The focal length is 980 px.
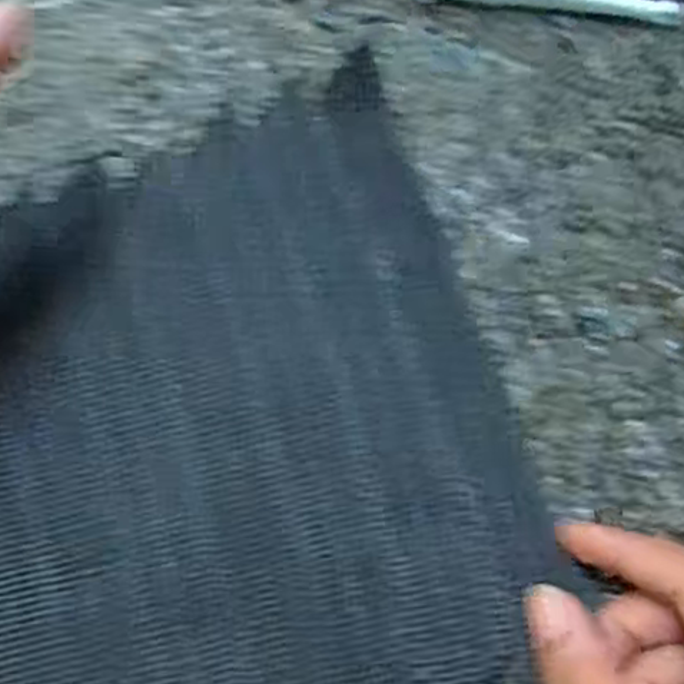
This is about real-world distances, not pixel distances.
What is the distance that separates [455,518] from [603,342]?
7.7cm

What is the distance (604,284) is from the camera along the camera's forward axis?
0.33 metres

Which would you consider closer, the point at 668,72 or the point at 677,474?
the point at 677,474

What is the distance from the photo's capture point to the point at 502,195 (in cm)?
34.1

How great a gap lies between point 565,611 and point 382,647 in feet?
0.18

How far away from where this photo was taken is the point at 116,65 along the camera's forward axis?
35.8cm

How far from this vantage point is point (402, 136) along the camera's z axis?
0.35m

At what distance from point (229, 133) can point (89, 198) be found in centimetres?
5.4

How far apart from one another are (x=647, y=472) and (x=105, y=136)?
215mm

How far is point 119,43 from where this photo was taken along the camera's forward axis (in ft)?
1.18

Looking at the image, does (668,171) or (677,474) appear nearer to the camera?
(677,474)

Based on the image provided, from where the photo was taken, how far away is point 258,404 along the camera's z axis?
307mm

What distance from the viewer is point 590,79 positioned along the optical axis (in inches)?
14.15

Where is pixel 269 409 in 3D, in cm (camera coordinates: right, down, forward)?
(-2.3, 2.1, 30.6)

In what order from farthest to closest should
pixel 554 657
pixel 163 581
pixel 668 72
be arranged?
pixel 668 72 → pixel 163 581 → pixel 554 657

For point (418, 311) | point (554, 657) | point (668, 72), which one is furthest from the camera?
point (668, 72)

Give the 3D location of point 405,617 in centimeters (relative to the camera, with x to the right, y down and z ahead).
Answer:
(1.9, 8.1, 28.6)

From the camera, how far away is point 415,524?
0.968 ft

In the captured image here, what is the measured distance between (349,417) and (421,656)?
7.5 cm

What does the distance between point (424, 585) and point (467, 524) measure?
0.075 feet

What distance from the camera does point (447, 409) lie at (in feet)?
1.02

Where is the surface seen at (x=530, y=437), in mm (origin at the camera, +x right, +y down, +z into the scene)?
(59, 30, 308)

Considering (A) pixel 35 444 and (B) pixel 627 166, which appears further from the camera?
(B) pixel 627 166
